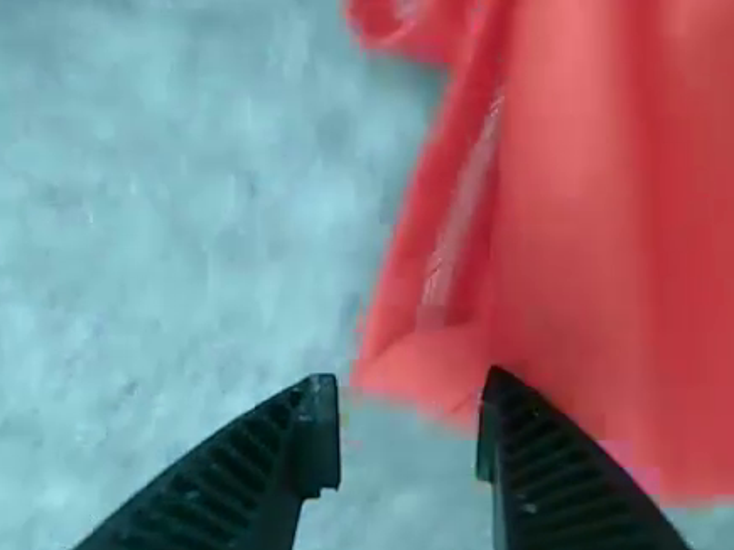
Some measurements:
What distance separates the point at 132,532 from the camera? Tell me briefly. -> The point at 132,532 sits 0.092 meters from the camera.
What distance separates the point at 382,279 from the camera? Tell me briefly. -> The point at 382,279 sits 0.160 meters from the camera.
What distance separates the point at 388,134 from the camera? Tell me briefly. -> The point at 388,134 sits 0.151 meters from the camera.
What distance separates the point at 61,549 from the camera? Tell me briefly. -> The point at 61,549 sits 0.196 meters from the camera.
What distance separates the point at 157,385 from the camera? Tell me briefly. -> The point at 157,385 sits 0.175 meters from the camera.
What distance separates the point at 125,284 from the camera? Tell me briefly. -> The point at 125,284 sits 0.165 meters from the camera.
